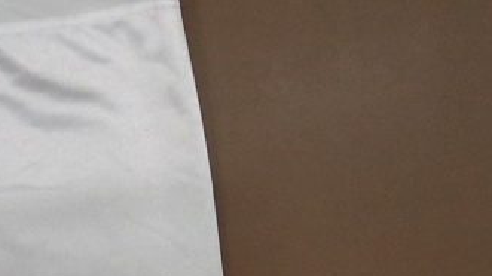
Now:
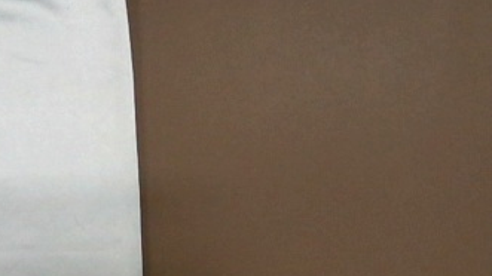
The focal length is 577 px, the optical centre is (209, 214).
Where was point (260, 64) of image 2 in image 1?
[355, 150]
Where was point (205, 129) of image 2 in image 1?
[298, 229]
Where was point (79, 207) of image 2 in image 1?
out of view
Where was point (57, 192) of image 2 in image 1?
out of view
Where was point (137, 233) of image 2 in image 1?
out of view
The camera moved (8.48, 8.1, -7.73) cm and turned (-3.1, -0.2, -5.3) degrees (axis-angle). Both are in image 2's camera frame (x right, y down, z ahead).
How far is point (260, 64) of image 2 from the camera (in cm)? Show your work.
Match in image 1: (355, 150)
Lens distortion: small
Without the rotation = (355, 150) rotated by (3.1, 0.2, 5.3) degrees = (365, 132)
Shift in x = 365 - 260 = 105 px
Pixels from centre = 365 - 209 = 156 px
Depth = (focal length * move right - pixels from centre * move ahead) / shift = (577 * 8.48 - 156 * (-7.73)) / 105 = (4892.96 - (-1205.88)) / 105 = 6098.84 / 105 = 58.1 cm
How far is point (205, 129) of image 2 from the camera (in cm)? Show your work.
Match in image 1: (298, 229)
Lens distortion: small
Without the rotation = (298, 229) rotated by (3.1, 0.2, 5.3) degrees = (300, 206)
Shift in x = 300 - 205 = 95 px
Pixels from centre = 300 - 209 = 91 px
Depth = (focal length * move right - pixels from centre * move ahead) / shift = (577 * 8.48 - 91 * (-7.73)) / 95 = (4892.96 - (-703.43)) / 95 = 5596.39 / 95 = 58.9 cm
